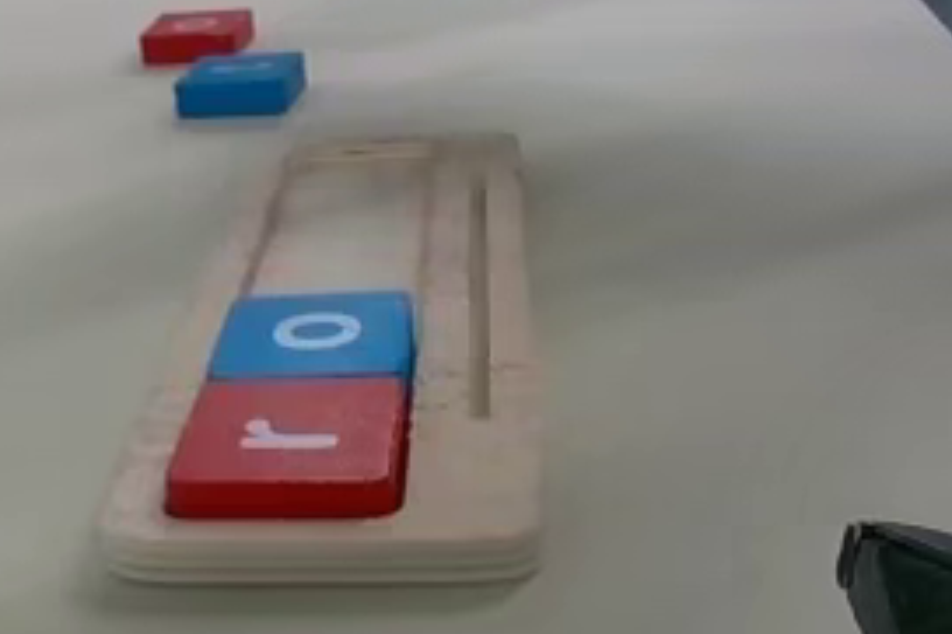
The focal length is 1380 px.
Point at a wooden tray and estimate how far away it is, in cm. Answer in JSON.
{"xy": [418, 215], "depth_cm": 27.7}
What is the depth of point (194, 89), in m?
0.358
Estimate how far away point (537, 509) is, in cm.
18.2
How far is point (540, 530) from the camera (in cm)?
18.0
